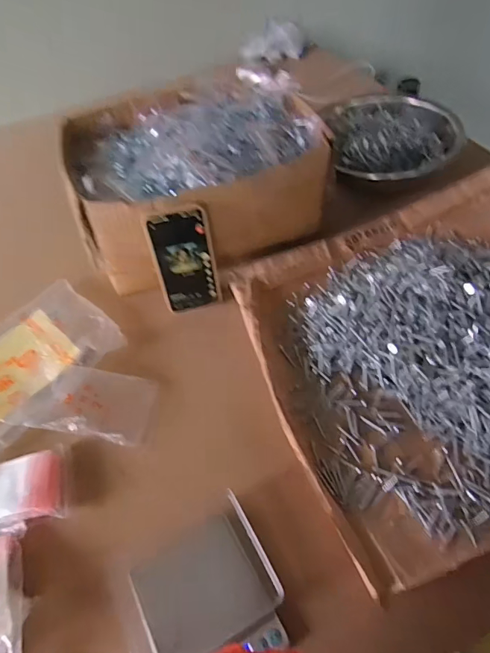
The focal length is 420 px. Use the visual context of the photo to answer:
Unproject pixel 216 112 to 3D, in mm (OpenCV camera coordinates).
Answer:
(-42, -320, 626)

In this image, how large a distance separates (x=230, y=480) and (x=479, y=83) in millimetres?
1810

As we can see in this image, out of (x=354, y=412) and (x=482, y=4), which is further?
(x=482, y=4)

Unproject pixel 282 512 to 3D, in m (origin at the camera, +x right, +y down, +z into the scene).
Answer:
(0.038, 0.190, 0.430)

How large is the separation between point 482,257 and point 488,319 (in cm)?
9.3

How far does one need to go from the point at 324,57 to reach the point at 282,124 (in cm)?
59.1

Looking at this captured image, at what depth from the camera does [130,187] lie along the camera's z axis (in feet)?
1.759

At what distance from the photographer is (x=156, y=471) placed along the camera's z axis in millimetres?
487

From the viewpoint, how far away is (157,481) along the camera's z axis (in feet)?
1.587

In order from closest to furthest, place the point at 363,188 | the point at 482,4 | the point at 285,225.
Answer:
the point at 285,225, the point at 363,188, the point at 482,4

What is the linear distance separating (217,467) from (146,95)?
23.09 inches

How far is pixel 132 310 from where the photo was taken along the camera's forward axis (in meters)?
0.627

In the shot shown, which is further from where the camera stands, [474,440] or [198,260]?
[198,260]

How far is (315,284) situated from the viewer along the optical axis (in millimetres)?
622

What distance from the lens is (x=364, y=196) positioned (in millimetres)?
788

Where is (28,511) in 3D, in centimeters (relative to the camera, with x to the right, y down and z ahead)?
(-22.3, 19.1, 43.4)

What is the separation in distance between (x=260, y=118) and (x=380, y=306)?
0.338m

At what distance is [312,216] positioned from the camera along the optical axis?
64.1cm

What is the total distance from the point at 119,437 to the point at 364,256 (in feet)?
1.420

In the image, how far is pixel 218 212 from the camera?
544 mm

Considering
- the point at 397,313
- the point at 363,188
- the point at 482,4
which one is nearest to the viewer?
the point at 397,313

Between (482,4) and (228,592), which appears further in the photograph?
(482,4)

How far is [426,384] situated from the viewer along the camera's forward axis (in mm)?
478
